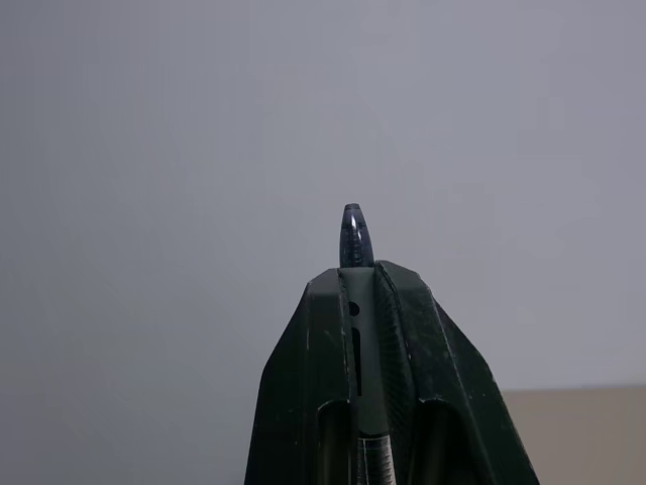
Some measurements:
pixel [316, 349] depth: 69 millimeters
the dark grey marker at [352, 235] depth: 106 millimeters
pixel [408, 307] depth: 71 millimeters
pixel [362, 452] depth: 86 millimeters
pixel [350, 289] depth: 93 millimeters
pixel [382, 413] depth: 84 millimeters
